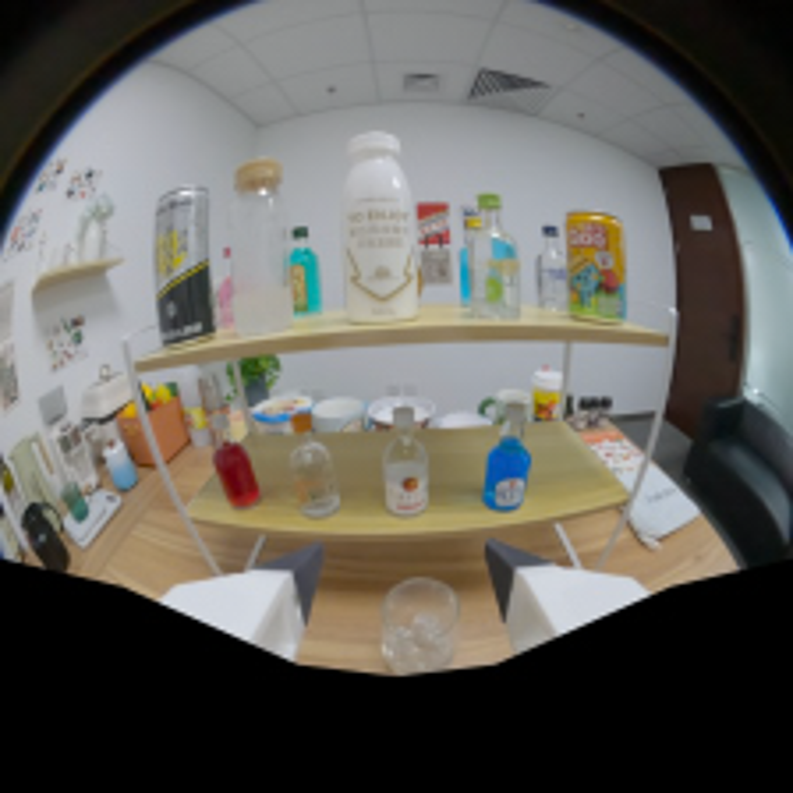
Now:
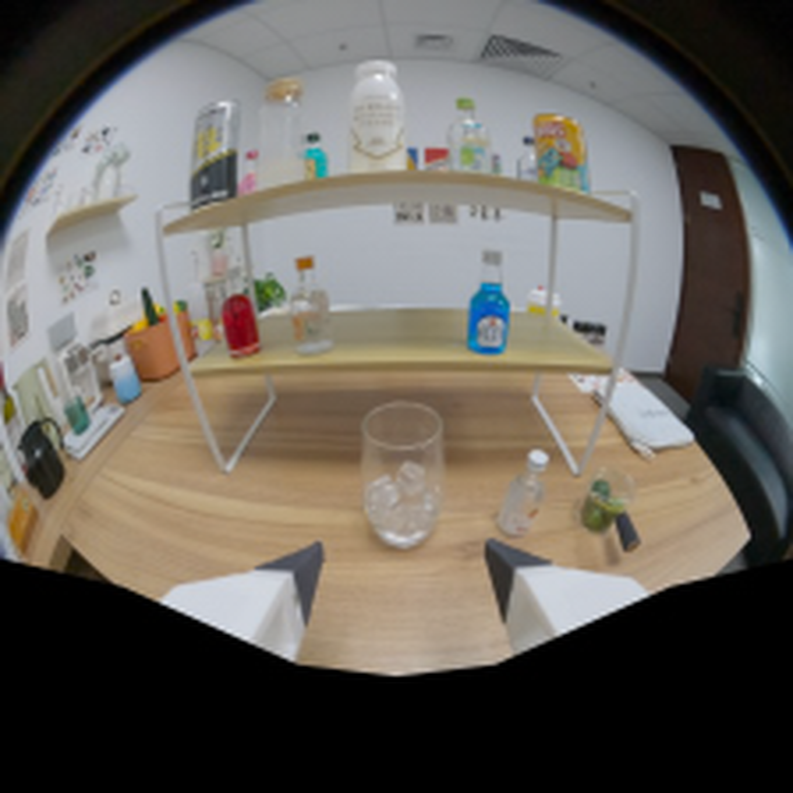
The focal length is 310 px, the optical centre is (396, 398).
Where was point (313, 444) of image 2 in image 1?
[321, 569]
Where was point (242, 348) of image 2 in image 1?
[241, 498]
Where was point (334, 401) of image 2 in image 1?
hidden
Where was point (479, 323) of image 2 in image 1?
[498, 485]
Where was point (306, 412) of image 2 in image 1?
hidden
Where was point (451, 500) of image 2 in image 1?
[464, 629]
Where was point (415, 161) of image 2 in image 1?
hidden
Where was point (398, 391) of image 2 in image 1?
hidden
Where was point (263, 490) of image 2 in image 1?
hidden
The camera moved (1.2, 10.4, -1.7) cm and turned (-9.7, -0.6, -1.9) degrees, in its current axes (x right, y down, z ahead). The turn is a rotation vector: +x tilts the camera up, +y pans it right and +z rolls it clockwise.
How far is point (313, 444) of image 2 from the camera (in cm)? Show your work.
Same point in image 1: (321, 569)
Lens distortion: too large to triangulate
Estimated depth ≈ 43.3 cm
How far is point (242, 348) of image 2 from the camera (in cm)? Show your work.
Same point in image 1: (241, 498)
Lens distortion: too large to triangulate
Estimated depth ≈ 30.3 cm
